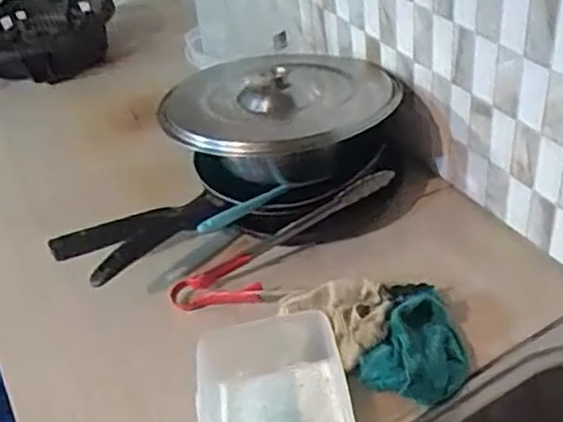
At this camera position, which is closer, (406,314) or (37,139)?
(406,314)

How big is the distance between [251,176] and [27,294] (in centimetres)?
34.0

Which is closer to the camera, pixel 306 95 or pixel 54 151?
pixel 306 95

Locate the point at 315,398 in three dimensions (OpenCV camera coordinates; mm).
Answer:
(33, 182, 628)

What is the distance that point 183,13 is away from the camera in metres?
1.377

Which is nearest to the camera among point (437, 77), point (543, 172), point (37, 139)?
point (543, 172)

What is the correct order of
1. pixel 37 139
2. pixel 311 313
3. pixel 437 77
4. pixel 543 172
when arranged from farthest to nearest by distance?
pixel 37 139 → pixel 437 77 → pixel 543 172 → pixel 311 313

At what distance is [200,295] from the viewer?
791 mm

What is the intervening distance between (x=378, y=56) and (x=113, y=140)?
21.26 inches

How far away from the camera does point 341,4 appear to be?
96.8 centimetres

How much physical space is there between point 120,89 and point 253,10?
31.7 centimetres

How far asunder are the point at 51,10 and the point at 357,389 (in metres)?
1.060

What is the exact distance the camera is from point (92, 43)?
133.3cm

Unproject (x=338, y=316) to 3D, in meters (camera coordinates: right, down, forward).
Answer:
(0.065, 0.119, 0.730)

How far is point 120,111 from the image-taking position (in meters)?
1.216

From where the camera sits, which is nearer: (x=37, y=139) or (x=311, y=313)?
(x=311, y=313)

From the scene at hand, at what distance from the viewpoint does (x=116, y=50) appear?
1355mm

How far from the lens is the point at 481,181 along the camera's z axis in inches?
31.63

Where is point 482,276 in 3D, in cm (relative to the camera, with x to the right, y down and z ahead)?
(23.6, 7.6, 74.7)

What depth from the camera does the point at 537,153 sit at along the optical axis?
700mm

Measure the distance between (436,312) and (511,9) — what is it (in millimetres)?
320

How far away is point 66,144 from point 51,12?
288 millimetres

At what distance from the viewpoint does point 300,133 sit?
0.776m
